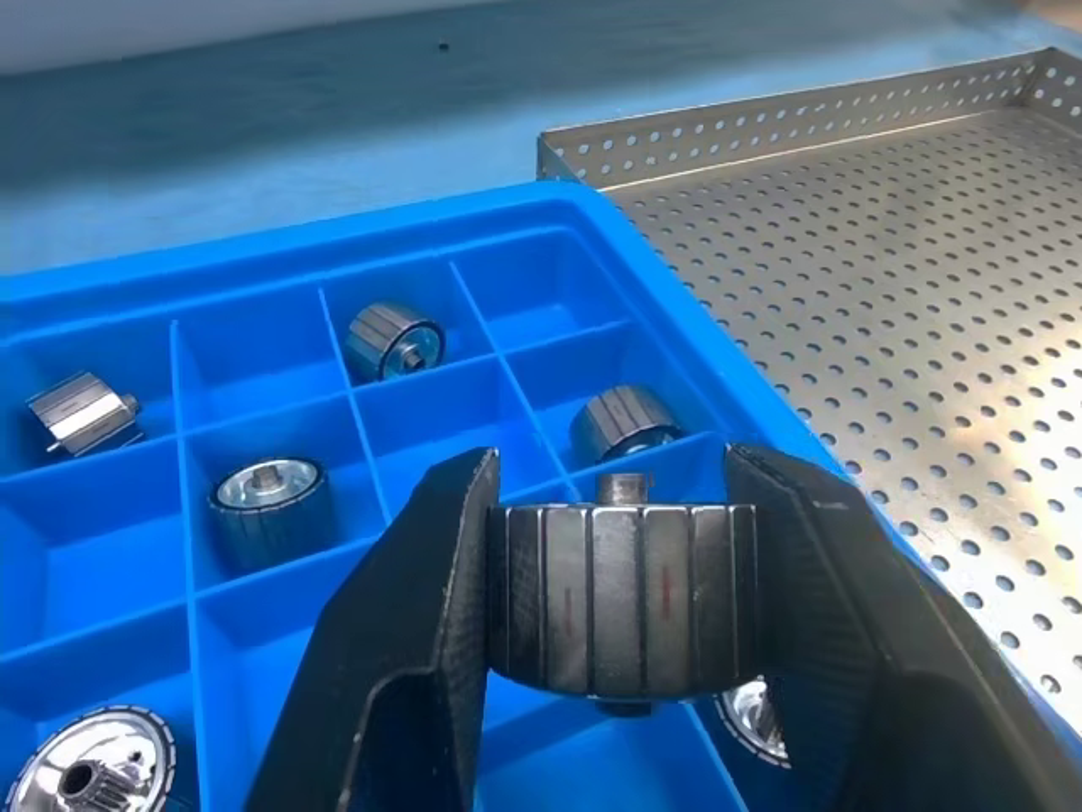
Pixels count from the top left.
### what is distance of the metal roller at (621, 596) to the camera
about 7.4 centimeters

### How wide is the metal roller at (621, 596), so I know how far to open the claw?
about 3.2 centimeters

